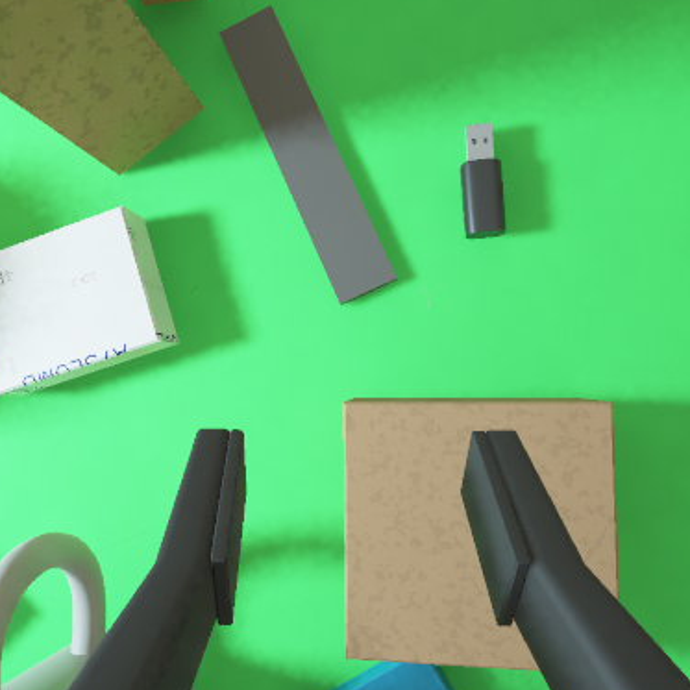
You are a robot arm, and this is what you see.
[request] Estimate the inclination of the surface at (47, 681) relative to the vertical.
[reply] ~4 degrees
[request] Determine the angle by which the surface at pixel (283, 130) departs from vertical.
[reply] ~90 degrees
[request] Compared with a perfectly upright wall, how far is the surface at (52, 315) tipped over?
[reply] ~90 degrees
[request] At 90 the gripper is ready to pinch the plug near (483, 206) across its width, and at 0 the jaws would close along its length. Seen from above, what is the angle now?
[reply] ~86 degrees
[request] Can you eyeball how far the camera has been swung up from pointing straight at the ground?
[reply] ~6 degrees
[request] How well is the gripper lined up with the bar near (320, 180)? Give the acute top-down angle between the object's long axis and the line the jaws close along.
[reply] ~66 degrees
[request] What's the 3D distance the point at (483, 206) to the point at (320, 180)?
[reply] ~5 cm
